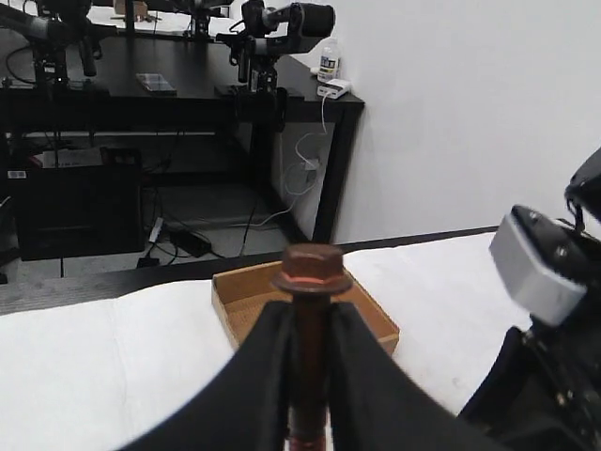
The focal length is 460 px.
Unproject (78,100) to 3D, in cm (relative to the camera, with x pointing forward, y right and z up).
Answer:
(120.4, -57.3, 27.1)

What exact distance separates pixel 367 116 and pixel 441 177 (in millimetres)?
399

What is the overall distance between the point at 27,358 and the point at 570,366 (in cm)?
44.4

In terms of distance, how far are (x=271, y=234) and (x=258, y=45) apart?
0.923 meters

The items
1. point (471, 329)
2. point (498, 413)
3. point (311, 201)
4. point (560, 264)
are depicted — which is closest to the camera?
point (560, 264)

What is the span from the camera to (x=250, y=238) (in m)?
1.961

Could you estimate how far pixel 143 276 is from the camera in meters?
0.565

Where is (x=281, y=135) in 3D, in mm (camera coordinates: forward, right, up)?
(2017, -87, 303)

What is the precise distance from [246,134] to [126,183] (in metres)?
0.944

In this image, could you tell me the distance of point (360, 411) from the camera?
71mm

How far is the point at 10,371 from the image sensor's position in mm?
421

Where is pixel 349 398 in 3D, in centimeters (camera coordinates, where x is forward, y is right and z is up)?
(8.0, 0.8, -3.3)

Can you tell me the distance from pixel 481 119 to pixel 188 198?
149.2 cm

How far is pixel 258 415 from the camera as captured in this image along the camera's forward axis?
0.227 feet

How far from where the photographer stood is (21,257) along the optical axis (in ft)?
5.315

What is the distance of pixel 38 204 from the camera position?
5.165 ft

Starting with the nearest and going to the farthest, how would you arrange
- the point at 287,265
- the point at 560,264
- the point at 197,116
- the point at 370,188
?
1. the point at 287,265
2. the point at 560,264
3. the point at 197,116
4. the point at 370,188

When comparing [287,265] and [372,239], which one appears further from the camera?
[372,239]

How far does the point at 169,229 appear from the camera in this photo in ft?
6.279

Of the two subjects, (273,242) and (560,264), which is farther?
(273,242)

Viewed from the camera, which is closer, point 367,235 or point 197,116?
point 197,116

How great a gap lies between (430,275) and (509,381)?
37.6 cm

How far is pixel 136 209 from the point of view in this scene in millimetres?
1724
